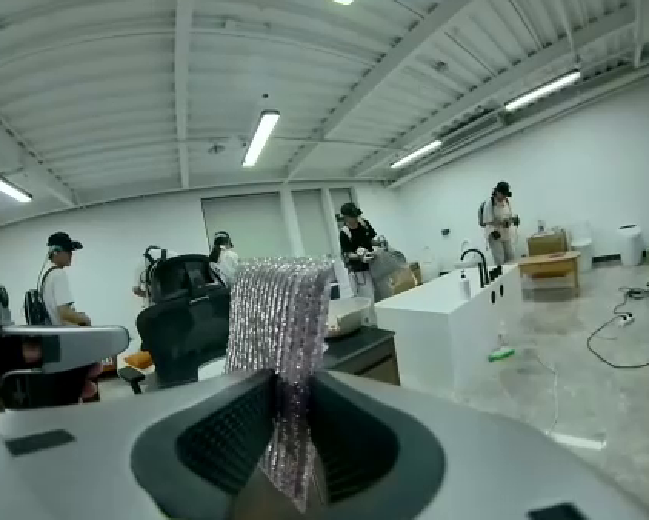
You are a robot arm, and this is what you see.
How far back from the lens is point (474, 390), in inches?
~55.1 in
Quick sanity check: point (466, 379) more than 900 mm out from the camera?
Yes
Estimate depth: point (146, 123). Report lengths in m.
~1.823 m
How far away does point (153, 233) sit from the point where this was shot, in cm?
~311.9 cm
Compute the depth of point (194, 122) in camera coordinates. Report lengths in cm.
~213.4 cm
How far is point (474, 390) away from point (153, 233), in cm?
~438.9 cm
